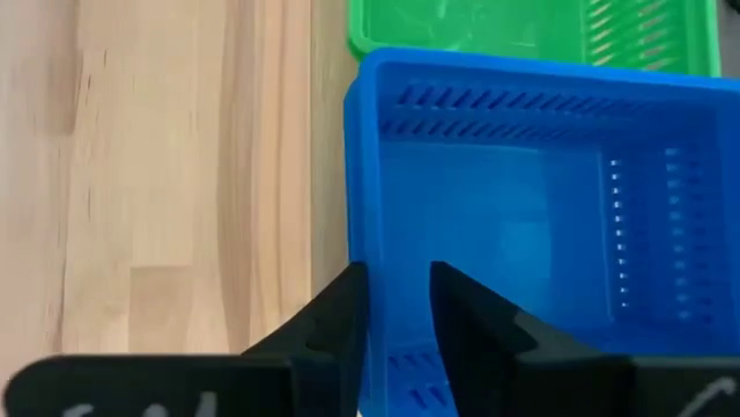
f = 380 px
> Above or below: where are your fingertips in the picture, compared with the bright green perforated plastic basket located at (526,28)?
below
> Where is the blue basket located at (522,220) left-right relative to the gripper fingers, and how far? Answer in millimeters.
right by 67
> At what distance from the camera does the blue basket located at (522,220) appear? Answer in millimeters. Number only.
188
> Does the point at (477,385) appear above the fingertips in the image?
no
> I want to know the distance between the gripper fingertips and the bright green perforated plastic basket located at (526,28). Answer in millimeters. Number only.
378
